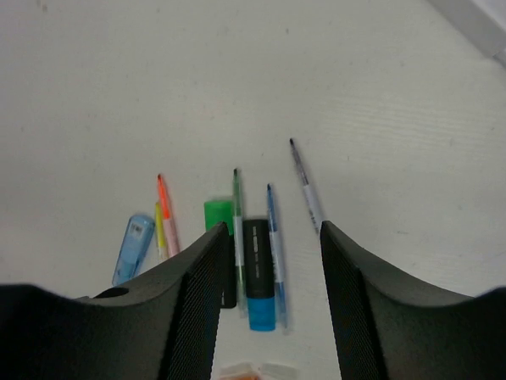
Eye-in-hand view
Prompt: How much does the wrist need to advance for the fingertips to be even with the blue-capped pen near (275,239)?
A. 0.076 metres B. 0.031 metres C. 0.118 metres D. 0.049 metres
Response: A

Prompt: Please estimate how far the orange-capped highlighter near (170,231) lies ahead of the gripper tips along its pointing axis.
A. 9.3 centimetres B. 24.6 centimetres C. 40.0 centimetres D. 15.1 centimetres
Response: A

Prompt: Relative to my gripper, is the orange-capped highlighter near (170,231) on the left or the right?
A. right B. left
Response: B

